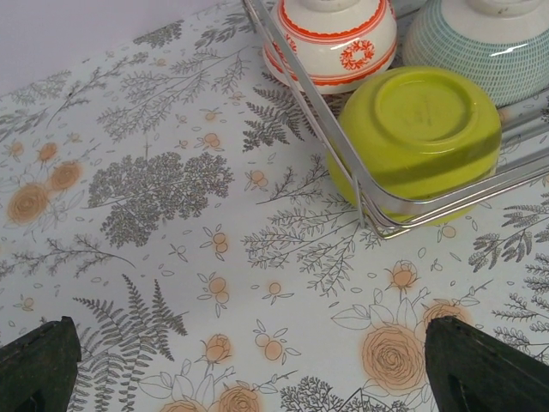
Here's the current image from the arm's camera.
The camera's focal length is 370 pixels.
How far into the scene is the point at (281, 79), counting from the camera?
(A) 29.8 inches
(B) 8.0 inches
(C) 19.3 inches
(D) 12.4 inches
(D)
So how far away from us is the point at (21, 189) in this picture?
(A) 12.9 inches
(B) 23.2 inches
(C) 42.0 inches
(A)
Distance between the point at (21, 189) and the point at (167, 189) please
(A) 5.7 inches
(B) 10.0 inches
(A)
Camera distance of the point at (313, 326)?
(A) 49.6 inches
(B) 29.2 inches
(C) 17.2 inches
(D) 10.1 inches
(D)
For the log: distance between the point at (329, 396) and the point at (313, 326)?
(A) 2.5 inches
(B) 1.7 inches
(B)
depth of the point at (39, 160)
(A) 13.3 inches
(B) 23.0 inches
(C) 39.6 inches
(A)
